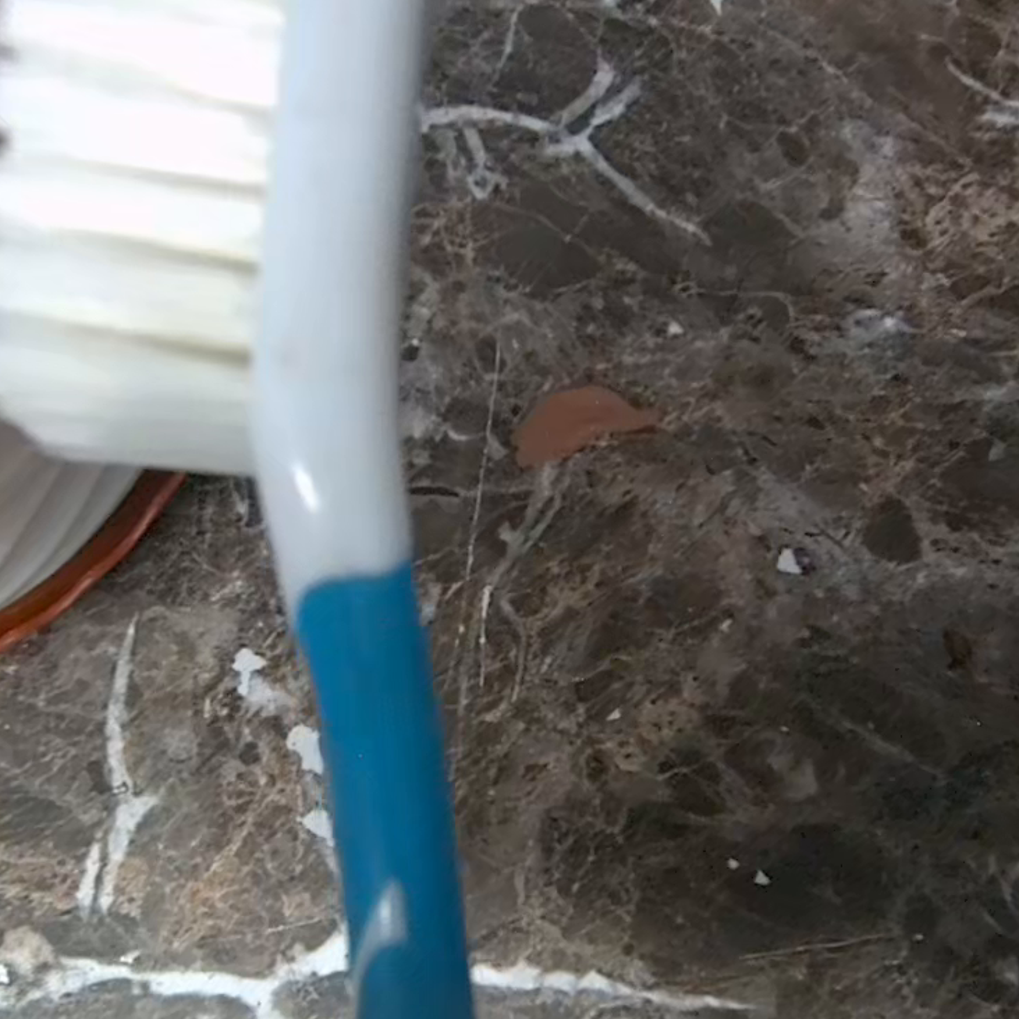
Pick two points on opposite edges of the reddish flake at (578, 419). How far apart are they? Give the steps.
True span ≈ 3.6 cm
Edge pixels: (512, 442), (633, 400)
Span in pixels = √((633 - 512)² + (442 - 400)²) = 128 px
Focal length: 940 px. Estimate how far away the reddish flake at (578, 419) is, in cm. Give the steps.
Depth = focal length × true span / span in pixels = 940 × 3.6 / 128 = 26.4 cm
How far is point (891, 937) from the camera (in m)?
0.24
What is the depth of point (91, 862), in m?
0.24
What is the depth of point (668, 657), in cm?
25.2
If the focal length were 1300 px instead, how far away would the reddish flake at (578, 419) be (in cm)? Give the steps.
Depth = focal length × true span / span in pixels = 1300 × 3.6 / 128 = 36.6 cm
